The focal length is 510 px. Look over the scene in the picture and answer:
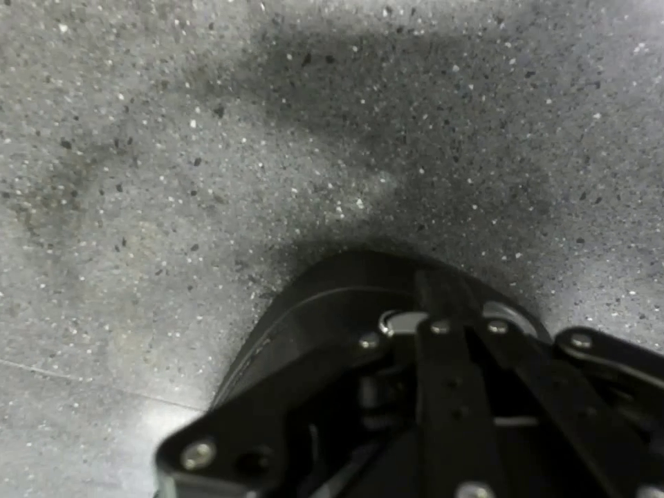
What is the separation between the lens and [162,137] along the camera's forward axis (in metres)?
0.230

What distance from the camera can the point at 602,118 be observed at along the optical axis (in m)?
0.214

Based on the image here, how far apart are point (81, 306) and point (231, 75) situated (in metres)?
0.157

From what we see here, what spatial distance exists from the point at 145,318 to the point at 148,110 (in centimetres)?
11.8

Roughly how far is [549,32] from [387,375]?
0.516 ft

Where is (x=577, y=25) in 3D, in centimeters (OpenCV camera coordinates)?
(9.6, -8.7, 19.7)

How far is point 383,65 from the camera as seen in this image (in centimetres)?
20.8

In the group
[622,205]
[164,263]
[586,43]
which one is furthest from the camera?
[164,263]

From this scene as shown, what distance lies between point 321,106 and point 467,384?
15.3 centimetres

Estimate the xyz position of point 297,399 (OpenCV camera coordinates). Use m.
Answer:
(-0.007, 0.029, 0.099)

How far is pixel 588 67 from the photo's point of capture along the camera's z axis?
204 mm

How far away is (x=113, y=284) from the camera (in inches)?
10.74

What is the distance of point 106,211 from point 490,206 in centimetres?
18.5

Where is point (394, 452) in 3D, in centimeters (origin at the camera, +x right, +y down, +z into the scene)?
(1.1, 3.6, 8.8)

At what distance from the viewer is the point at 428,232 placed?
0.246 meters

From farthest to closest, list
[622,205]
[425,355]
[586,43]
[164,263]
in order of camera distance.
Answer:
[164,263]
[622,205]
[586,43]
[425,355]

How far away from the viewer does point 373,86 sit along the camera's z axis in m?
0.213

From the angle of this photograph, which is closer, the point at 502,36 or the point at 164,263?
the point at 502,36

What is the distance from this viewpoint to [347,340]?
120mm

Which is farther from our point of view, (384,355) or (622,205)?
(622,205)

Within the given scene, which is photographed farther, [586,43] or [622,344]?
[586,43]

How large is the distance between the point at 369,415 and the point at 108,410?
0.260 m

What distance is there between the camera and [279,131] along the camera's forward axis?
22.5 cm
